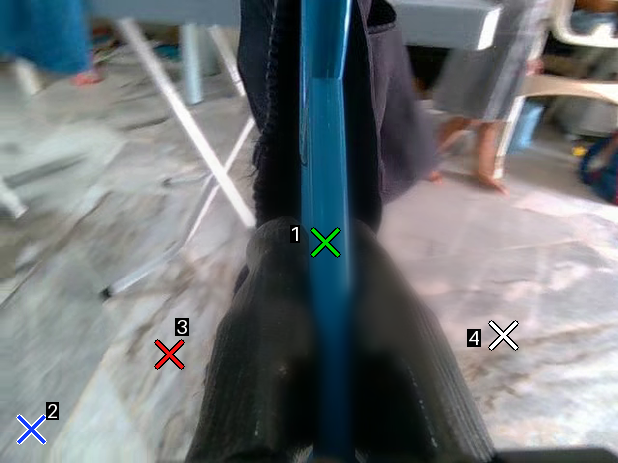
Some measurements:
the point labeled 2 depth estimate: 78 centimeters
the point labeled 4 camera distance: 101 centimeters
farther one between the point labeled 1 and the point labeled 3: the point labeled 3
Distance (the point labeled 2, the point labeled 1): 98 centimeters
